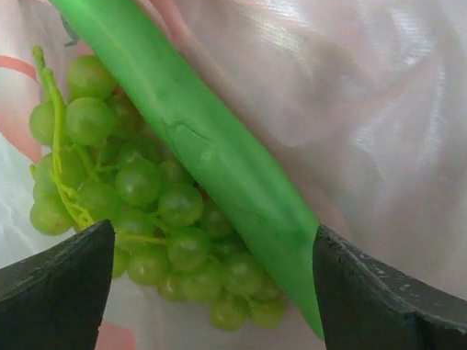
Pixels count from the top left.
(1) Moving forward 4cm along where it's aimed, does the hand stay short of the long green vegetable at column 209, row 144? Answer in JSON.
Solution: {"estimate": false}
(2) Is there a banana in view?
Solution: No, there is no banana in view.
(3) Give me the side offset to the long green vegetable at column 209, row 144, measured from the fingertips. Use centimeters. Answer in JSON. Positive means right.
Solution: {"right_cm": -0.2}
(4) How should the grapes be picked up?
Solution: Gently, by the stem, without squeezing.
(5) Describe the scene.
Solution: A bunch of green grapes lies beside a long, smooth green object that looks like a vegetable. They rest on a pale, wrinkled surface with some pink patches. Two dark gripper fingers reach in from the lower corners.
